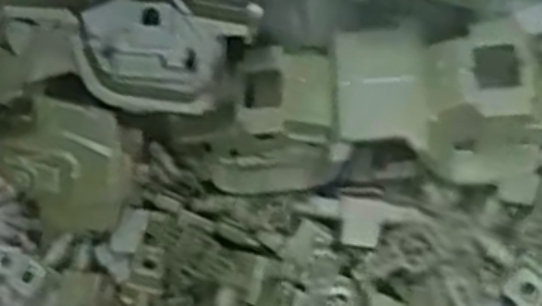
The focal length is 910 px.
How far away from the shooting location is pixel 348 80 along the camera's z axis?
0.477m

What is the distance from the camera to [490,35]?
0.469 metres

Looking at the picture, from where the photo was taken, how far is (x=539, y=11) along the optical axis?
19.85 inches

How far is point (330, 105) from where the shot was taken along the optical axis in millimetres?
473

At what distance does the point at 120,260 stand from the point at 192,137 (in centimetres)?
8.3

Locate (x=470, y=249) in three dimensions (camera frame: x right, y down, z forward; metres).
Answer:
(0.098, 0.048, 0.475)

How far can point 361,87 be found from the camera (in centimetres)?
47.4

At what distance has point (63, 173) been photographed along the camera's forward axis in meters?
0.453

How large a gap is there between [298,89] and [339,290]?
0.337 feet

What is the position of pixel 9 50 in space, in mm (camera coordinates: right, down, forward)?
(-132, -52, 445)

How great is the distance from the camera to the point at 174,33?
43.5 centimetres

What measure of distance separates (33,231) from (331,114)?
0.574 ft

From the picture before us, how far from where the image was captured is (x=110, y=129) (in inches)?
17.77

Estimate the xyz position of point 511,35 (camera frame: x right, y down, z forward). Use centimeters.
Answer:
(11.7, -5.8, 47.2)

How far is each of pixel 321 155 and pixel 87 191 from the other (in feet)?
0.408

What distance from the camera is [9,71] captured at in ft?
1.493

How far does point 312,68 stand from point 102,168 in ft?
0.397

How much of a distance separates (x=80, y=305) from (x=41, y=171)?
0.081 m
